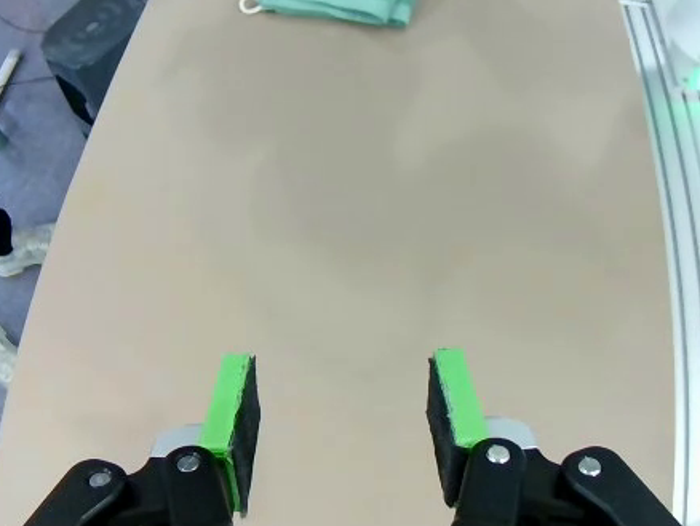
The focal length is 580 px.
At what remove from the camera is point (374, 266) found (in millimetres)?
496

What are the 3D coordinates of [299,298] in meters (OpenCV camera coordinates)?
(-0.043, 0.030, 0.490)

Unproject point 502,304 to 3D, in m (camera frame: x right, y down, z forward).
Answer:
(0.127, 0.035, 0.472)

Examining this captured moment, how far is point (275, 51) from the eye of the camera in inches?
23.83

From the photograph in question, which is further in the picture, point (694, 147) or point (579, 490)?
point (694, 147)

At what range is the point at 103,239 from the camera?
53.0 cm

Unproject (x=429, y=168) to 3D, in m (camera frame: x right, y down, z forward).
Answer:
(0.073, -0.087, 0.529)

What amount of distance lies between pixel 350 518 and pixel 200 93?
44.6cm

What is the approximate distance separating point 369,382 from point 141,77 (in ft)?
1.401

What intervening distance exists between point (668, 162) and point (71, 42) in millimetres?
1314

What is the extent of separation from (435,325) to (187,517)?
0.393m

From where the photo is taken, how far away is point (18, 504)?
1.414 feet

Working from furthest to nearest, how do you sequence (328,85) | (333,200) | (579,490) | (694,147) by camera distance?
(694,147) > (328,85) > (333,200) > (579,490)

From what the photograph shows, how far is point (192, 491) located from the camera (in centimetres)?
9.6

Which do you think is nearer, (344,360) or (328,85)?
(344,360)

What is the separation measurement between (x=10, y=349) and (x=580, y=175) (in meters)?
1.430

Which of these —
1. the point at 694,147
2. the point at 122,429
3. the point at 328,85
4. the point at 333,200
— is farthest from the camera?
the point at 694,147

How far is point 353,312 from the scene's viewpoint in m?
0.481

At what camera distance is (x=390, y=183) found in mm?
526

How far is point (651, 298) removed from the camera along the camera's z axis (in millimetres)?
461

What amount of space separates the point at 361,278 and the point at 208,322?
5.38 inches

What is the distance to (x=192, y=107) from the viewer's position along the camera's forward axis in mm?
585
